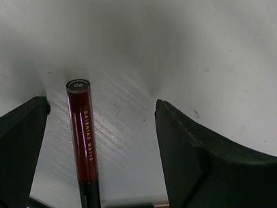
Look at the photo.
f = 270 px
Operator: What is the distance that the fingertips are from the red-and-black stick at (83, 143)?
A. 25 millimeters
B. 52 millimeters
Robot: A
